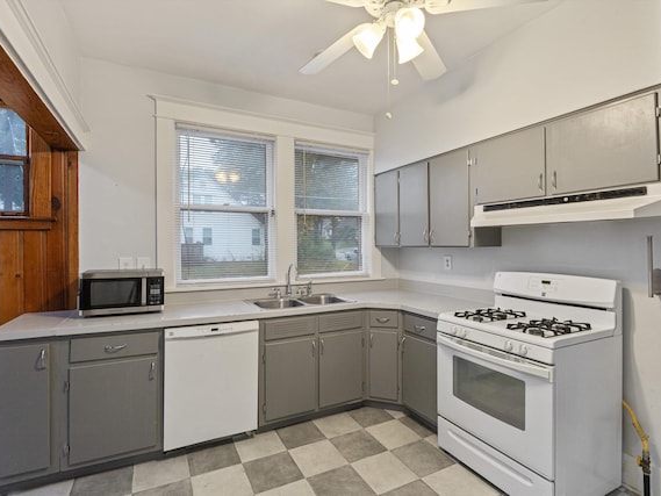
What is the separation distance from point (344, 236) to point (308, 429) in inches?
73.4

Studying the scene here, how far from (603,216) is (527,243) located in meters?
0.75

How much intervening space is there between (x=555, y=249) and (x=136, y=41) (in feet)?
10.3

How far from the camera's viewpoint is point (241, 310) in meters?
2.62

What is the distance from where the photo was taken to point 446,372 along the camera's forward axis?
231 cm

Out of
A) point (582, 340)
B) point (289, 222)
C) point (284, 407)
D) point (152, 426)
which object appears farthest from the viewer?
point (289, 222)

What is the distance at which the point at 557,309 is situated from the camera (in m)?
2.19

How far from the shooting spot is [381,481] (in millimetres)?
2094

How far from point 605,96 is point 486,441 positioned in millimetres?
1995

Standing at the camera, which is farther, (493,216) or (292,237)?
(292,237)

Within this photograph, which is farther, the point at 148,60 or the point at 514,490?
the point at 148,60

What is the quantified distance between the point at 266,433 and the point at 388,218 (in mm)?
2144

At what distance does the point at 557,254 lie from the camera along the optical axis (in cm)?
233

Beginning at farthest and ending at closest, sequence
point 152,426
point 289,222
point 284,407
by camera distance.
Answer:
point 289,222 > point 284,407 > point 152,426

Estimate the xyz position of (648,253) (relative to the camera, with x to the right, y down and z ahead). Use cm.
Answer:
(164, 3, 187)

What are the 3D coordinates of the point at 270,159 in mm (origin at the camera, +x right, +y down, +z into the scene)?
(-566, -826, 3350)

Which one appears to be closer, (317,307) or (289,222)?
(317,307)

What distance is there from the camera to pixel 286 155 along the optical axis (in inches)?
132

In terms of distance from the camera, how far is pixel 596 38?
198 cm

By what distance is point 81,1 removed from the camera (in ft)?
6.67

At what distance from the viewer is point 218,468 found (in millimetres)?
2201

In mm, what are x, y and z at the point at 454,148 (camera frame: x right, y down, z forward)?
(992, -797, 2876)

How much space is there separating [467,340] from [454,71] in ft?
6.91
